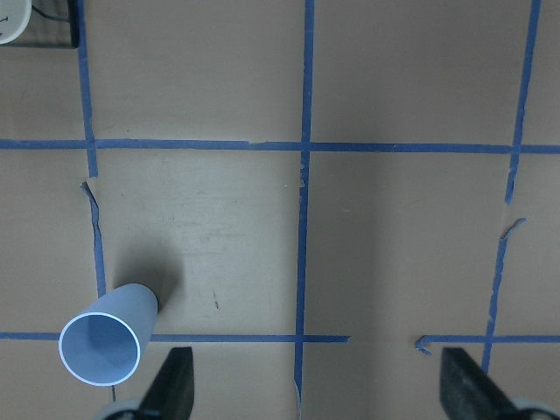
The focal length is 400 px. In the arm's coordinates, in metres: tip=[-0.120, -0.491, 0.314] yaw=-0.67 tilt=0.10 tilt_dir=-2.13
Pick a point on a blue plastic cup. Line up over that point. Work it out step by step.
Blue plastic cup: pixel (101, 345)
Where the gripper would land: (289, 203)
Offset right in the image ≈ -0.209 m
Offset up in the image ≈ -0.145 m
Image right, in the arm's axes = (cos(yaw), sin(yaw)) = (cos(-0.67), sin(-0.67)) = (0.784, -0.621)
Image up, in the arm's axes = (-sin(yaw), cos(yaw)) = (0.621, 0.784)
Move = offset right × image right + offset up × image up = -0.209 × (0.784, -0.621) + (-0.145) × (0.621, 0.784) = (-0.254, 0.016) m
Target = tip + move = (-0.120, -0.491) + (-0.254, 0.016) = (-0.374, -0.475) m
Length of the move = √((-0.254)² + 0.016²) = 0.255 m
Lined up before the move (within 0.02 m)? 0.255 ≥ 0.02, so no
